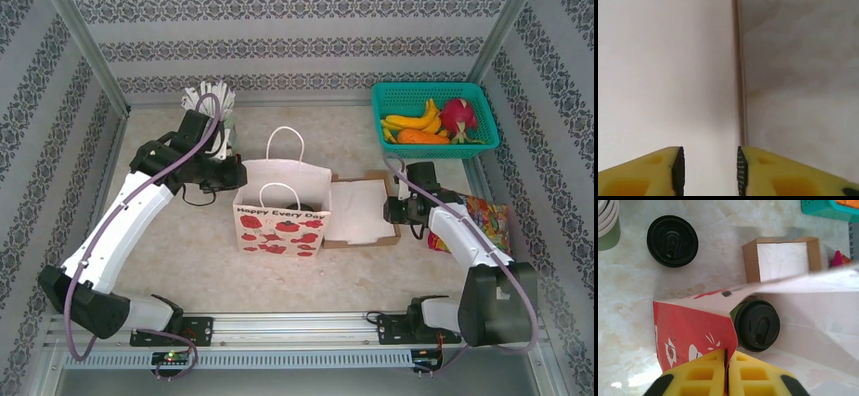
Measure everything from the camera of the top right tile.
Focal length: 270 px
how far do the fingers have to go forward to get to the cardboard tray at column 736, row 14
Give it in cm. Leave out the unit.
8.5
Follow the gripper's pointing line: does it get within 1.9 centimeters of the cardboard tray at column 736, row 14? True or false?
false
